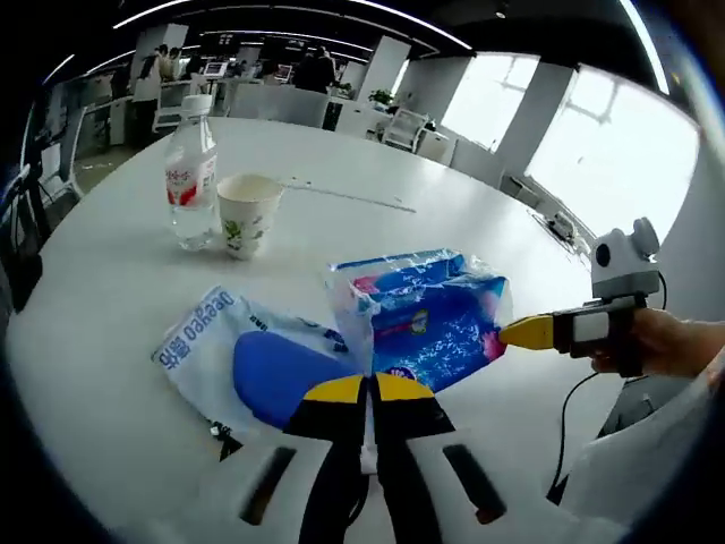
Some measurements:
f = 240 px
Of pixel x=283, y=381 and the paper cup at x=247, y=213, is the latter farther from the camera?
Yes

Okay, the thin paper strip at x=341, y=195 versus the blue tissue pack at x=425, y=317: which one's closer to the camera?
The blue tissue pack is nearer.

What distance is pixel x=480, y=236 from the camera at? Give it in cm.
Somewhere near 53.7 centimetres.

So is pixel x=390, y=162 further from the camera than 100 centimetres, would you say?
No

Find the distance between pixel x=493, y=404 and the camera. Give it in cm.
Its depth is about 21.2 centimetres.

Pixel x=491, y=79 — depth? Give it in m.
Close to 2.556 metres.

